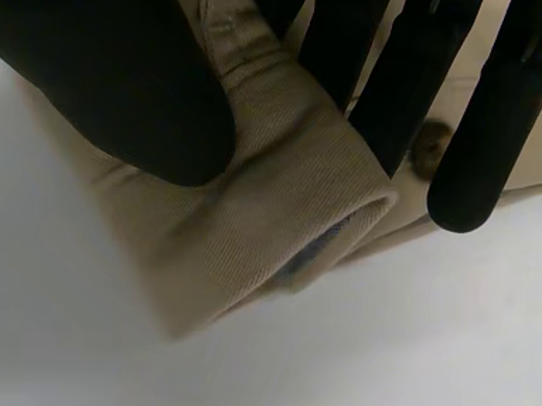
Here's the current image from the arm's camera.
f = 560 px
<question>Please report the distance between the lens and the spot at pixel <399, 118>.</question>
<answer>roughly 13.9 centimetres</answer>
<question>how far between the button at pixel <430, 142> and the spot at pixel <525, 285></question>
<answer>roughly 6.3 centimetres</answer>
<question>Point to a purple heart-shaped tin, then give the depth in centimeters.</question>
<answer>can't see any purple heart-shaped tin</answer>
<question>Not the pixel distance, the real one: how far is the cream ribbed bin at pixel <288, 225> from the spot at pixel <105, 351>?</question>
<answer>cream ribbed bin not visible</answer>
